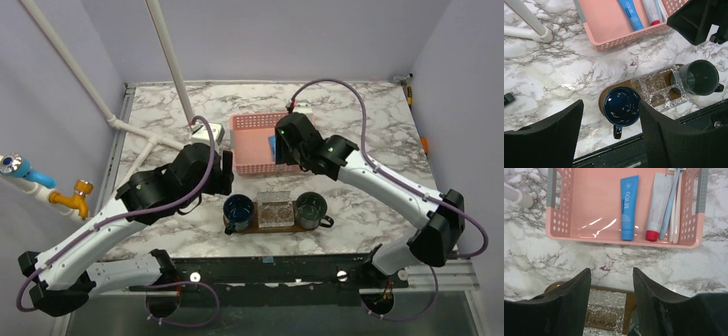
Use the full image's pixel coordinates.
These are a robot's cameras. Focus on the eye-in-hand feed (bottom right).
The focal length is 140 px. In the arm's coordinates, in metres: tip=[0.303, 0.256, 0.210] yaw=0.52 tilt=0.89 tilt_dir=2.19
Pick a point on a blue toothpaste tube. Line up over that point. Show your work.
Blue toothpaste tube: pixel (629, 206)
Spot straight below the gripper: (625, 262)
Offset right in the image ≈ 0.015 m
Offset up in the image ≈ 0.125 m
Image right, in the arm's axes = (cos(yaw), sin(yaw)) = (cos(0.52), sin(0.52)) = (0.868, 0.497)
Image up, in the arm's axes = (-sin(yaw), cos(yaw)) = (-0.497, 0.868)
Move = offset right × image right + offset up × image up = 0.015 × (0.868, 0.497) + 0.125 × (-0.497, 0.868) = (-0.049, 0.116) m
New position = tip + move = (0.303, 0.256) + (-0.049, 0.116) = (0.254, 0.372) m
Length of the move = √((-0.049)² + 0.116²) = 0.126 m
Lined up to begin with (within 0.02 m)? 0.126 ≥ 0.02, so no
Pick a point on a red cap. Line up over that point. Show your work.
Red cap: pixel (652, 236)
Spot straight below the gripper: (625, 262)
Offset right in the image ≈ 0.063 m
Offset up in the image ≈ 0.057 m
Image right, in the arm's axes = (cos(yaw), sin(yaw)) = (cos(0.52), sin(0.52)) = (0.868, 0.497)
Image up, in the arm's axes = (-sin(yaw), cos(yaw)) = (-0.497, 0.868)
Move = offset right × image right + offset up × image up = 0.063 × (0.868, 0.497) + 0.057 × (-0.497, 0.868) = (0.026, 0.081) m
New position = tip + move = (0.303, 0.256) + (0.026, 0.081) = (0.329, 0.337) m
Length of the move = √(0.026² + 0.081²) = 0.085 m
Lined up to begin with (within 0.02 m)? 0.085 ≥ 0.02, so no
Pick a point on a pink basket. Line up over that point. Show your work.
Pink basket: pixel (591, 206)
Spot straight below the gripper: (625, 262)
Offset right in the image ≈ -0.080 m
Offset up in the image ≈ 0.139 m
Image right, in the arm's axes = (cos(yaw), sin(yaw)) = (cos(0.52), sin(0.52)) = (0.868, 0.497)
Image up, in the arm's axes = (-sin(yaw), cos(yaw)) = (-0.497, 0.868)
Move = offset right × image right + offset up × image up = -0.080 × (0.868, 0.497) + 0.139 × (-0.497, 0.868) = (-0.139, 0.081) m
New position = tip + move = (0.303, 0.256) + (-0.139, 0.081) = (0.164, 0.337) m
Length of the move = √((-0.139)² + 0.081²) = 0.161 m
Lined up to begin with (within 0.02 m)? 0.161 ≥ 0.02, so no
